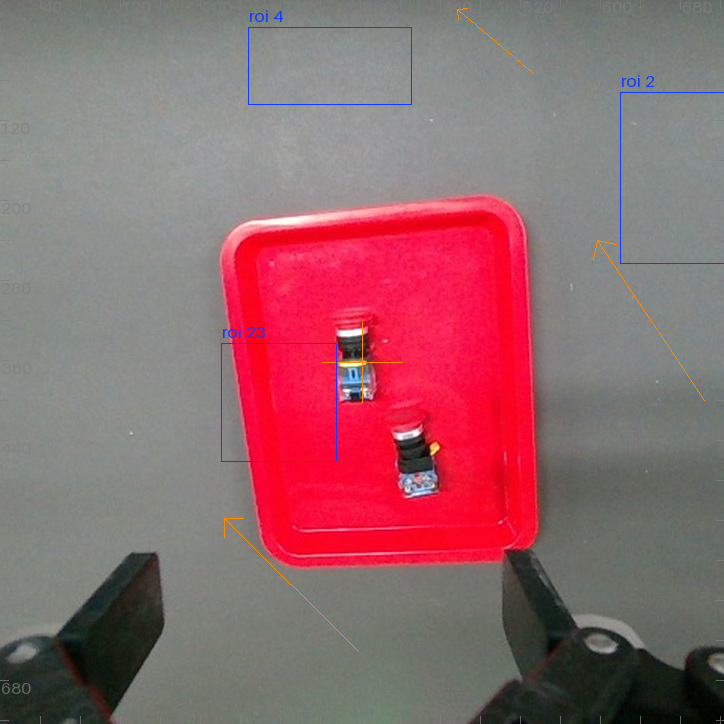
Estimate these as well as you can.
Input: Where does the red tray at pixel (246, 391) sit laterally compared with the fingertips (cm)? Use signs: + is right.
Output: -11
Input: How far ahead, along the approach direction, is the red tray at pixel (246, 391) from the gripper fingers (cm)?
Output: 38
